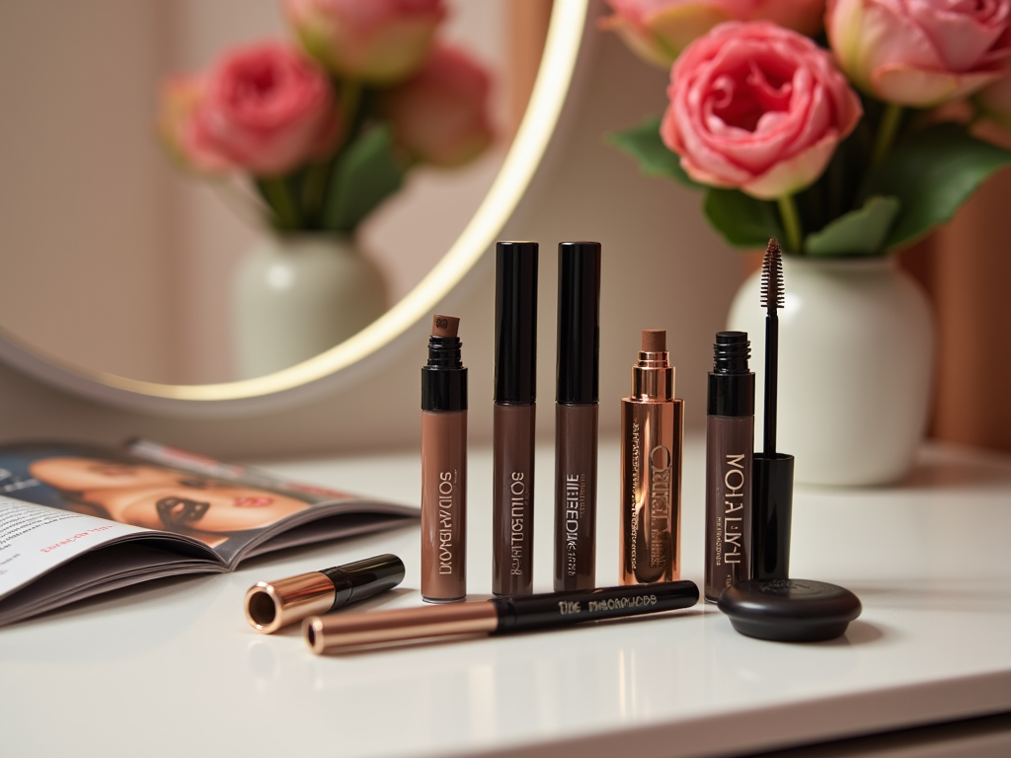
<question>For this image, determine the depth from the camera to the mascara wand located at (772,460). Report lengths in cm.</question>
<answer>~59.2 cm</answer>
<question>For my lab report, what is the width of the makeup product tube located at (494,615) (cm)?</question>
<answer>~1.1 cm</answer>
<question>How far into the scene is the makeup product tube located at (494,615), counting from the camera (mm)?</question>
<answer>~559 mm</answer>
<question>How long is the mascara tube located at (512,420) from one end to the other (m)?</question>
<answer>~0.120 m</answer>
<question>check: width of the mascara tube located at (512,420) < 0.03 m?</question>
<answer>Yep</answer>
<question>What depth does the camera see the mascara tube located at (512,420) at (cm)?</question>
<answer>~58.9 cm</answer>
